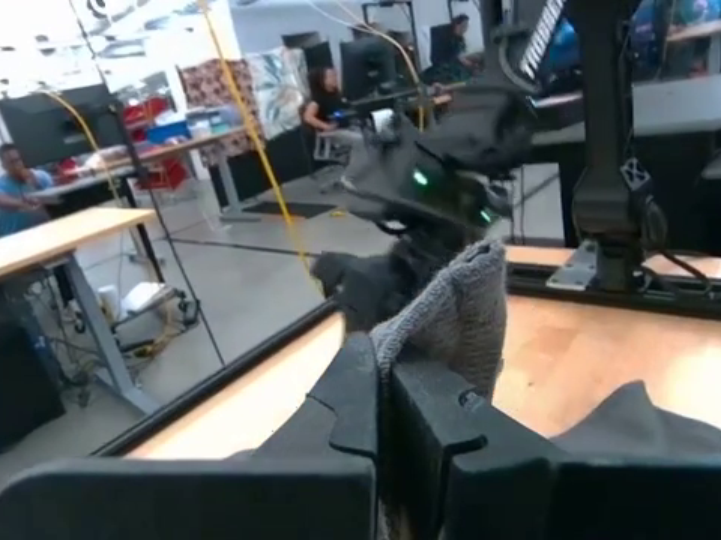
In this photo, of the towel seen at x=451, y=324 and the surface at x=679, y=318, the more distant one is the surface at x=679, y=318.
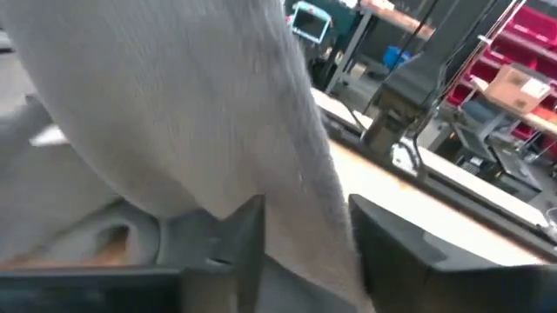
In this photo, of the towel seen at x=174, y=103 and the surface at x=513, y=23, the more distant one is the surface at x=513, y=23.
